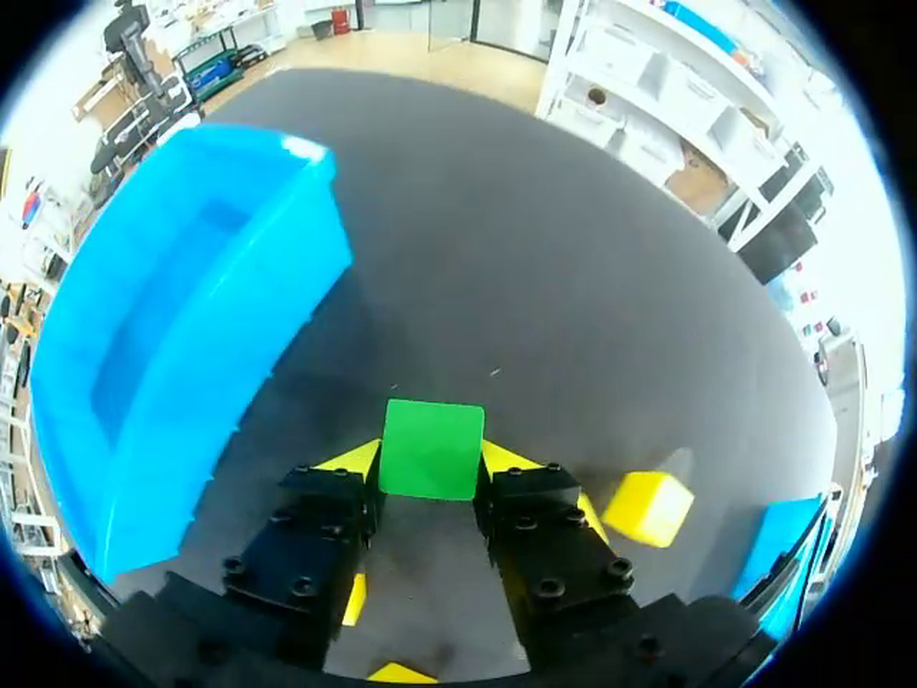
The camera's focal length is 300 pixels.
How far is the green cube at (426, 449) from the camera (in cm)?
9.0
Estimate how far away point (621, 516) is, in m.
0.105
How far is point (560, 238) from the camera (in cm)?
16.5
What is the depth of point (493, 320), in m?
0.147
